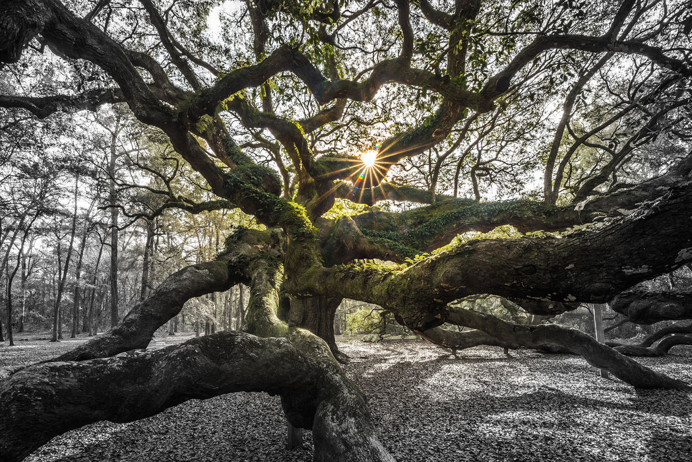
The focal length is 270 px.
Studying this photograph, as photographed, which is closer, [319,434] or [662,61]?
[319,434]

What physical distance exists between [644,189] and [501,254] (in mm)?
4841

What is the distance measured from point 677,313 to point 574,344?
206cm

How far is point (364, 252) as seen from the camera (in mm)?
7125

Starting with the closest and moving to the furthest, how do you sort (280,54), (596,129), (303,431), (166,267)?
1. (303,431)
2. (280,54)
3. (596,129)
4. (166,267)

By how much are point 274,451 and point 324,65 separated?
22.5 feet

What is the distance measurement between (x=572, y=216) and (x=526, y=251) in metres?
4.74

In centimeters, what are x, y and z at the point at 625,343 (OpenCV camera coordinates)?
(1226, 493, 1203)

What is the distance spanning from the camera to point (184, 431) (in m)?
3.72

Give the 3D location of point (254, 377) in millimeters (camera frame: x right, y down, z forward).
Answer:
(-777, 1252, 2342)

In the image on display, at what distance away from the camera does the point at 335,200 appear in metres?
9.36

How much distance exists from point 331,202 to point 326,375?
20.7ft

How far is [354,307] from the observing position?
1941 cm

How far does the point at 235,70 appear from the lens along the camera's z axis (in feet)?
16.7

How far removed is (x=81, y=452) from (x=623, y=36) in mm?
10943

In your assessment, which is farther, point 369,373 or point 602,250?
point 369,373

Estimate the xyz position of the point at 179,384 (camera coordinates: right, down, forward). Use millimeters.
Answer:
(-1232, 1132, 2025)

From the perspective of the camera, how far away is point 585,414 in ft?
13.5

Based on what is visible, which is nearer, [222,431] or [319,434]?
[319,434]

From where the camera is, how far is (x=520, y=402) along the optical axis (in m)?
4.72

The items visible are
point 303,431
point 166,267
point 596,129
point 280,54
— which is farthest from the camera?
point 166,267

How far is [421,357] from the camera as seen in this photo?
9.77 metres

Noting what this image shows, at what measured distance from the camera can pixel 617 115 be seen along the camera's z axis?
22.8ft
